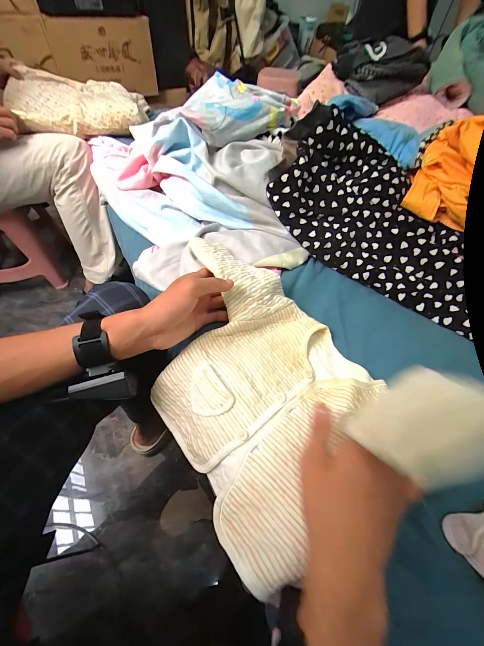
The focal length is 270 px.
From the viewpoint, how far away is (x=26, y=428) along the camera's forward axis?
1.060 ft

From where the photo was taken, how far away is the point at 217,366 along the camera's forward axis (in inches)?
13.79

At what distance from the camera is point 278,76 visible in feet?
5.787

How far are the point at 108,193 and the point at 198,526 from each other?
810mm

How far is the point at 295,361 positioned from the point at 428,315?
26.6cm

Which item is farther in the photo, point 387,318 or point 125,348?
point 387,318

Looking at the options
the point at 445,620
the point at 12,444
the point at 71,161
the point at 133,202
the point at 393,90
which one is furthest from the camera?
the point at 393,90

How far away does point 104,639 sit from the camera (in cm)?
55.9

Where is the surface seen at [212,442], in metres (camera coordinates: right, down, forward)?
(-0.034, 0.141, 0.318)

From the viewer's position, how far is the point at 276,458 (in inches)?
11.59

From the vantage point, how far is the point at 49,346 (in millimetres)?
307

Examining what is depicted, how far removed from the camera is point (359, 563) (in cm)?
18.9

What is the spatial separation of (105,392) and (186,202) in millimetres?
401

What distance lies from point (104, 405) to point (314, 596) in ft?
1.026

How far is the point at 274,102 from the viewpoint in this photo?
1.891ft

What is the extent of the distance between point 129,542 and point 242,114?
3.170 ft

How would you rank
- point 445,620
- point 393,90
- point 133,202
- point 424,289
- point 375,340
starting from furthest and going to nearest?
point 393,90 → point 133,202 → point 424,289 → point 375,340 → point 445,620

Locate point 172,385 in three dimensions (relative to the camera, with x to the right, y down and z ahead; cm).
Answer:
(-9.3, 8.4, 36.1)

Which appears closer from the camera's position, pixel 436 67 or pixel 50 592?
pixel 50 592

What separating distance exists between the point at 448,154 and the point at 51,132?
0.968 meters

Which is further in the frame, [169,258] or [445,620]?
[169,258]

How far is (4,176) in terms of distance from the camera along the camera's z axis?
71.1 cm

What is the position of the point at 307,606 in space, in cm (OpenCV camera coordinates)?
(4.3, 18.8, 17.9)
